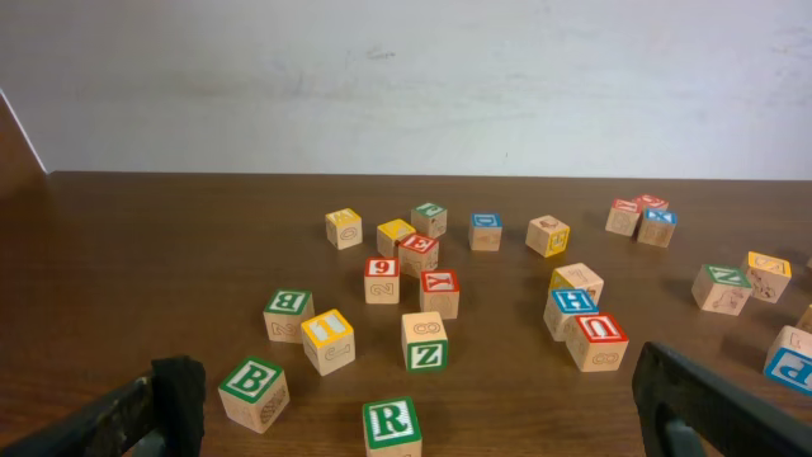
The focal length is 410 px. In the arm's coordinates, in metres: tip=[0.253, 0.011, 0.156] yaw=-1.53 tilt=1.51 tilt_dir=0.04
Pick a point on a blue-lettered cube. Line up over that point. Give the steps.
Blue-lettered cube: pixel (789, 362)
Spot straight below the gripper: below the picture
Error right in the picture: about 0.279 m
Error up in the picture: about 0.141 m
Picture right, in the arm's axes = (cos(yaw), sin(yaw)) = (cos(-1.53), sin(-1.53)) = (0.041, -0.999)
Picture up, in the arm's axes = (-sin(yaw), cos(yaw)) = (0.999, 0.041)
Move = error right * picture right + error up * picture up = 0.279 * (0.041, -0.999) + 0.141 * (0.999, 0.041) = (0.152, -0.273) m
Goal = tip + move = (0.253, 0.011) + (0.152, -0.273) = (0.405, -0.262) m
Distance to move = sqrt(0.152^2 + (-0.273)^2) = 0.312 m
Lined up to begin with (within 0.02 m)? 0.312 >= 0.02, so no
